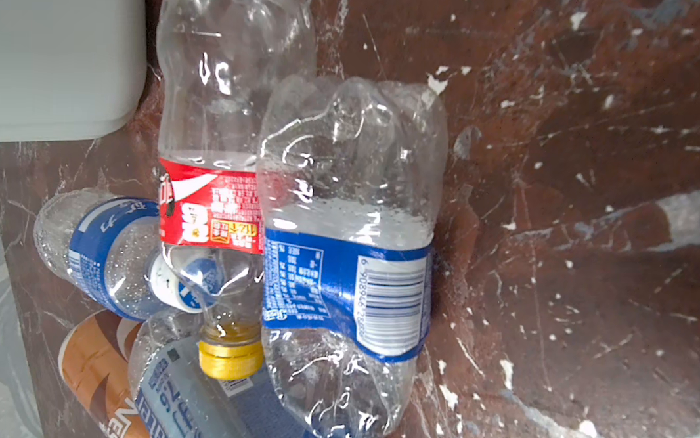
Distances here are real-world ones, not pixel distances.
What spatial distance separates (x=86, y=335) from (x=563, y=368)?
279mm

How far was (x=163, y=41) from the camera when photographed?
17.3cm

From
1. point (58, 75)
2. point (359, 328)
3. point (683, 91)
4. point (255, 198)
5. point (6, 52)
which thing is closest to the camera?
point (683, 91)

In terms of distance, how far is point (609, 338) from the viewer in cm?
13.1

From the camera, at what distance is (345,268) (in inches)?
5.72

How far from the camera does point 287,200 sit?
14.8cm

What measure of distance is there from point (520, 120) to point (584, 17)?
3.2cm

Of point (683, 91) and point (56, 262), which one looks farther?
point (56, 262)

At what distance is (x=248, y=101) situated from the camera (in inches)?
6.62

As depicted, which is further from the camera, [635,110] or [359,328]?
[359,328]

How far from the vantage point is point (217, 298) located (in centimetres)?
19.2

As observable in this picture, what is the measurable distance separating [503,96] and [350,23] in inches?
3.00

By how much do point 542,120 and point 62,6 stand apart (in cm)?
25.7

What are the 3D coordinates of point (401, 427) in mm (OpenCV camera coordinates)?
(23, 86, 190)

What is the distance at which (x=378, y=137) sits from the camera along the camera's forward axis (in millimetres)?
133

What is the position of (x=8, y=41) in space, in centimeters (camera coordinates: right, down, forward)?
(-17.4, -8.4, 24.1)

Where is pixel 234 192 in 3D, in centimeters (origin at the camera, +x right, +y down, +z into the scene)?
(-4.3, -0.9, 17.3)

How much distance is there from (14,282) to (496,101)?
700 millimetres

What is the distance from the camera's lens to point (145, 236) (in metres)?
0.24

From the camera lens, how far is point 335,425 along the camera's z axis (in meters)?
0.17

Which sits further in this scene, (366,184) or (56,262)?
(56,262)

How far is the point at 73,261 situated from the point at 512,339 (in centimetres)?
23.5

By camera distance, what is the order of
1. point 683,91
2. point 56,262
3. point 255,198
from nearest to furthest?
point 683,91, point 255,198, point 56,262
